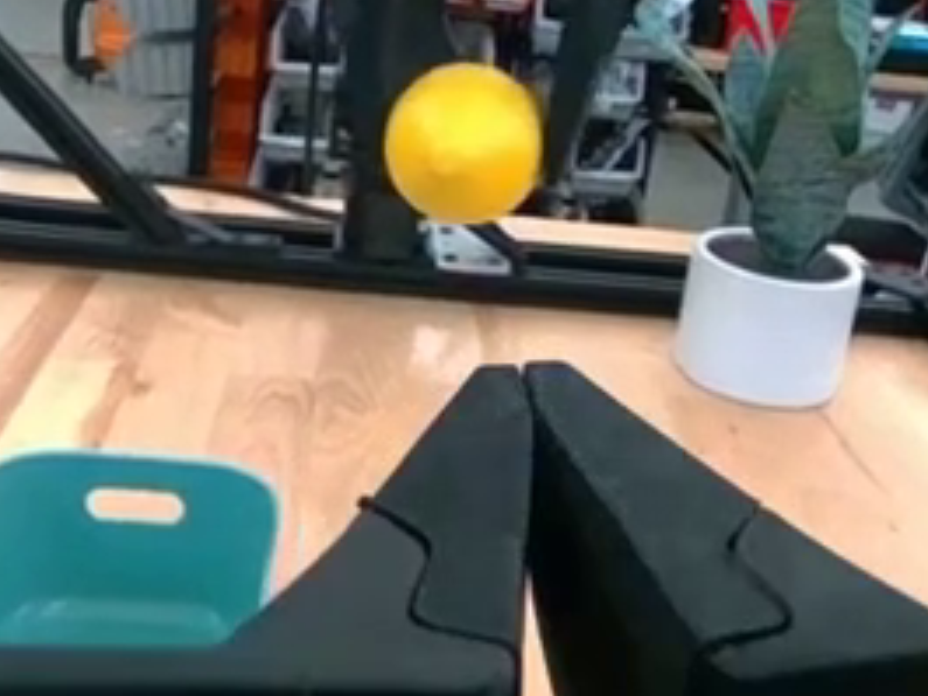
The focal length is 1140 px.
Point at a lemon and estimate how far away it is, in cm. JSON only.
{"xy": [460, 120], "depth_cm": 28.8}
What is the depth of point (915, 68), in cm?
239.3
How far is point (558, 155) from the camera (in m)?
0.304
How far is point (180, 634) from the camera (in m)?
0.396
